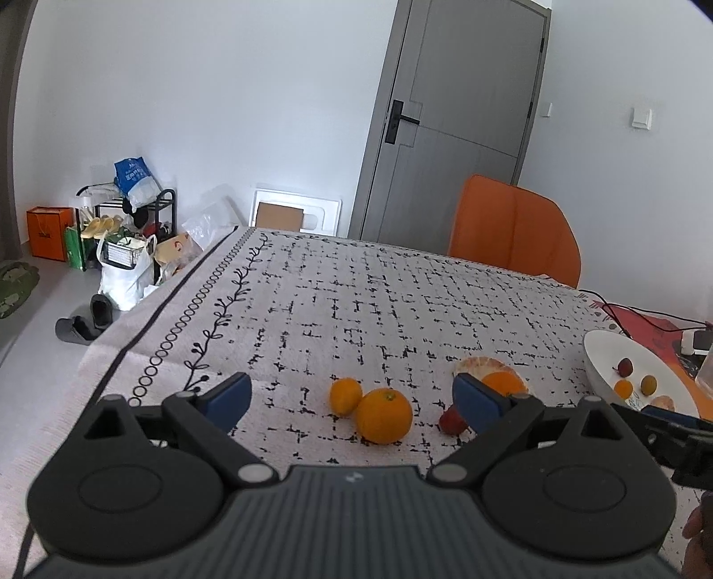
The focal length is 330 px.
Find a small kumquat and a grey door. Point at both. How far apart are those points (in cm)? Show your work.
Small kumquat: at (346, 395), depth ≈ 22.0 cm
Grey door: at (450, 134), depth ≈ 153.5 cm
Offset across the image ≈ 105.4 cm
Depth offset = 153.5 − 22.0 = 131.5 cm
Straight-line distance = √(offset across the image² + depth offset²) = √(105.4² + 131.5²) = 168.5 cm
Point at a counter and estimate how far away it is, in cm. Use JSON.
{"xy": [357, 303], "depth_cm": 36.5}
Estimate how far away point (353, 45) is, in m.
1.302
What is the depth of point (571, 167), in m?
1.197
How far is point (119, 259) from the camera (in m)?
1.311
